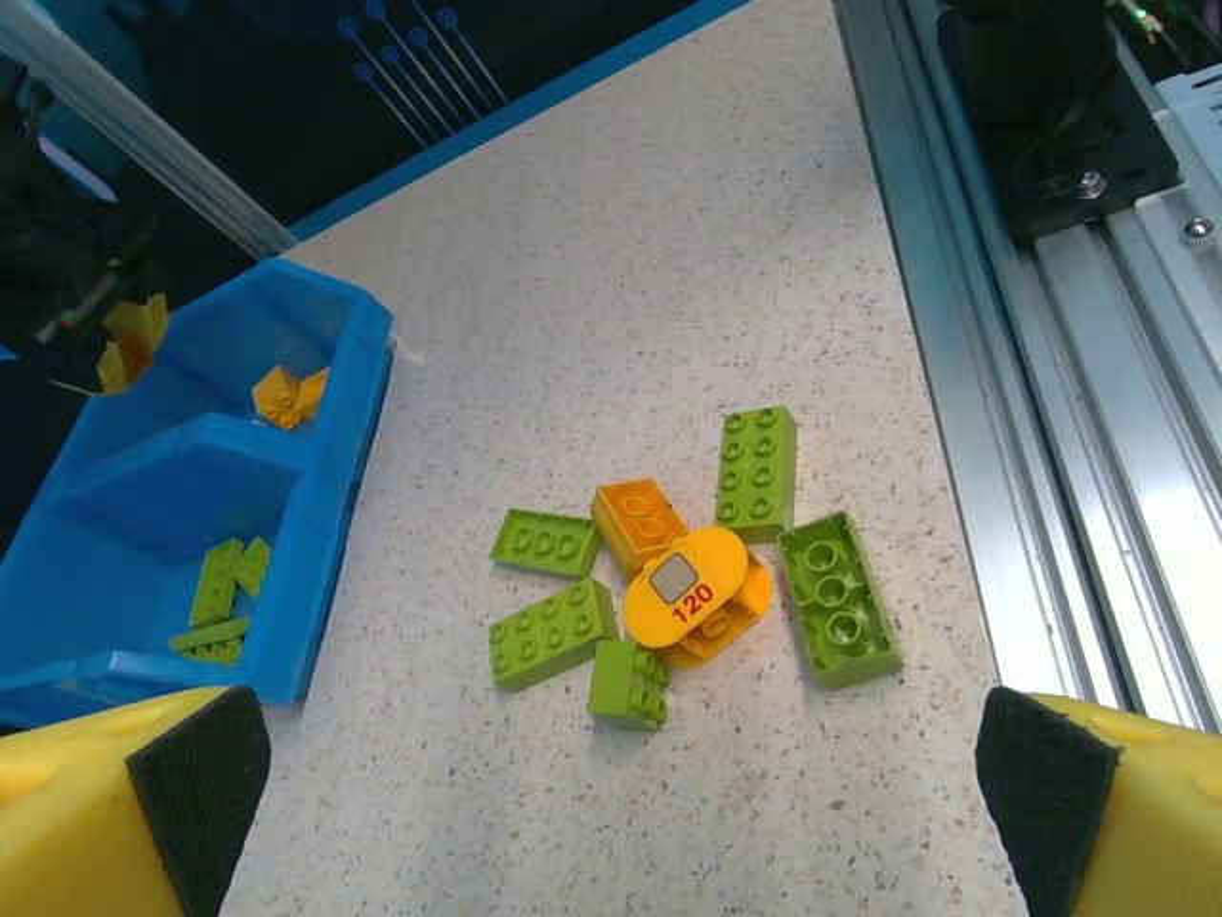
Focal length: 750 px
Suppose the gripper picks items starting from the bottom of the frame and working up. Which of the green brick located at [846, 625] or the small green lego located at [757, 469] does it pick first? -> the green brick
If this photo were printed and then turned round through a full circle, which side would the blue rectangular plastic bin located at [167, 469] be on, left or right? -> left
